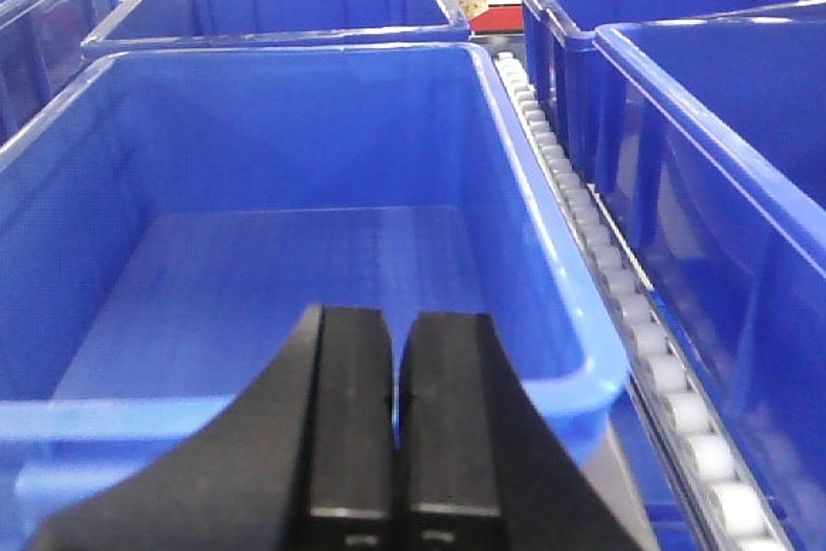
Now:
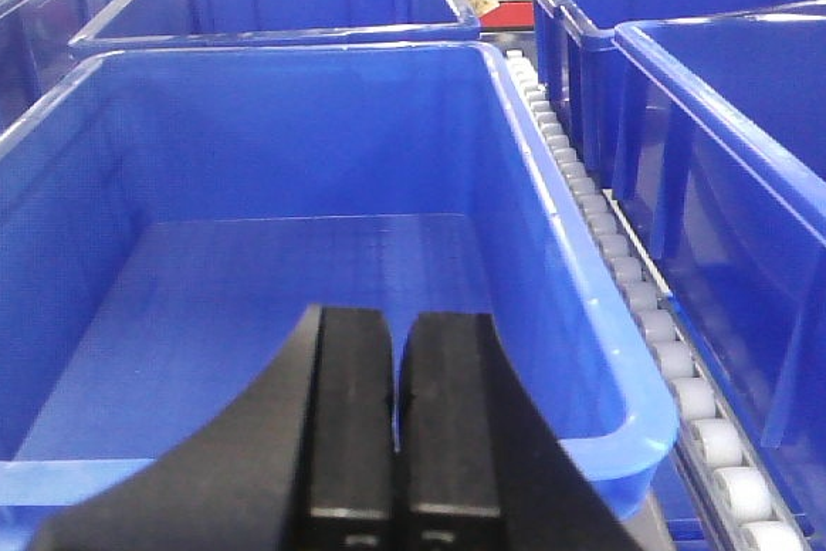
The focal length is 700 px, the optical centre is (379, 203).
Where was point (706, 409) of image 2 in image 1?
[677, 384]
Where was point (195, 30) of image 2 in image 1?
[198, 32]
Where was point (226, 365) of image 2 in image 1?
[230, 345]
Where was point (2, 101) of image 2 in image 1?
[13, 101]
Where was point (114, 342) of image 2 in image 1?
[124, 325]
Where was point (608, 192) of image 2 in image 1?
[591, 186]
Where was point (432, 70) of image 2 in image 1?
[423, 69]
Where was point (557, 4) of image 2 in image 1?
[543, 8]
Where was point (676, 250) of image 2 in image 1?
[652, 238]
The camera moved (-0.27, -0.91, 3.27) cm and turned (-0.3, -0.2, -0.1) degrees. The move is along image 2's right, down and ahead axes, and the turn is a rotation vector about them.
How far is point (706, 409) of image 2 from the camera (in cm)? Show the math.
In image 1: (677, 384)
Lens distortion: small
Corrected for the turn = (677, 384) rotated by (0.3, 0.2, 0.1) degrees = (679, 381)
Shift in y = 381 − 409 = -28 px
Pixels from centre = 381 − 203 = 178 px
Depth = (focal length × move down − pixels from centre × move ahead) ÷ shift = (700 × (-0.91) − 178 × 3.27) ÷ (-28) = (-637 − 582.06) ÷ (-28) = -1219.06 ÷ (-28) = 43.5 cm
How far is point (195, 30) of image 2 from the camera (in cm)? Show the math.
In image 1: (198, 32)
Lens distortion: small
Corrected for the turn = (198, 32) rotated by (0.3, 0.2, 0.1) degrees = (201, 28)
Shift in x = 201 − 195 = 6 px, too small to triangulate
Depth by eye ≈ 100.6 cm
